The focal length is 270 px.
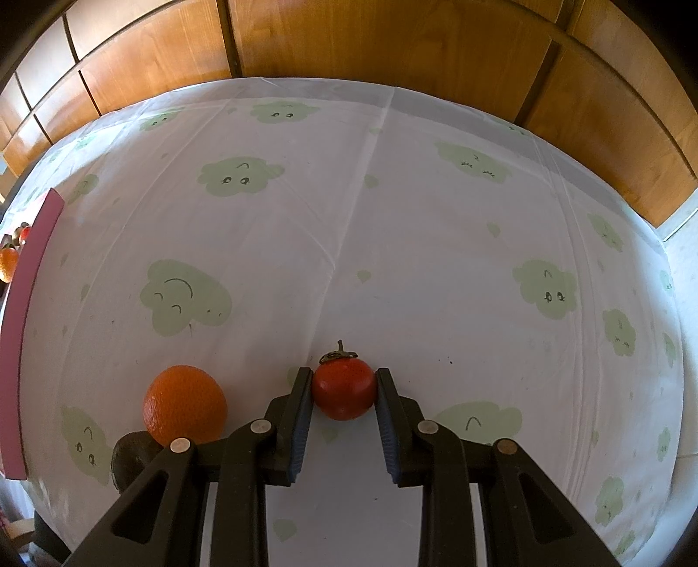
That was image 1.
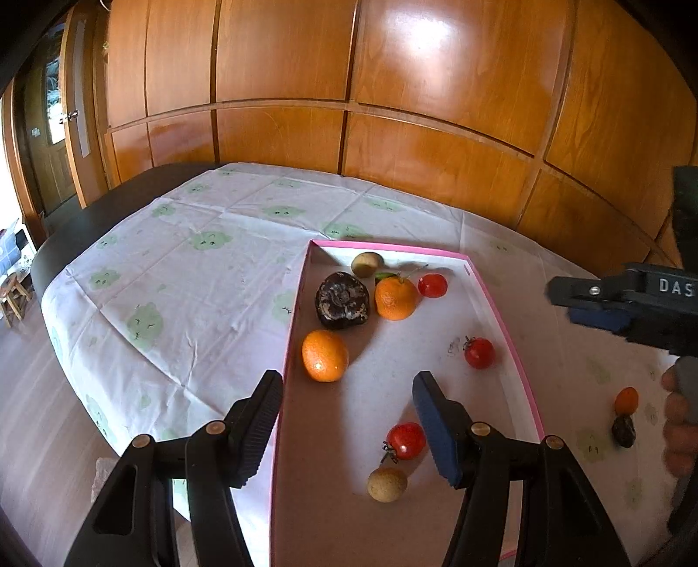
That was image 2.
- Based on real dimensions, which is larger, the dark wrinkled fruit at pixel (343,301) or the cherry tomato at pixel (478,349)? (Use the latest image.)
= dark wrinkled fruit
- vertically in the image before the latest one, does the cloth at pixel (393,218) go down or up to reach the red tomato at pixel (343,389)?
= down
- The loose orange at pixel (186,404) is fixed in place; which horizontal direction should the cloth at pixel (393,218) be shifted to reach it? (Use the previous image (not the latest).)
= left
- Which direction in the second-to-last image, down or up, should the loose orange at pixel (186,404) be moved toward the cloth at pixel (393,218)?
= up
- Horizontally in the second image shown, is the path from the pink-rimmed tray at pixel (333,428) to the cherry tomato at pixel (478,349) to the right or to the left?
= right
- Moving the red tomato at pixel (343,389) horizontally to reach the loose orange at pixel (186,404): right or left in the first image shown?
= left
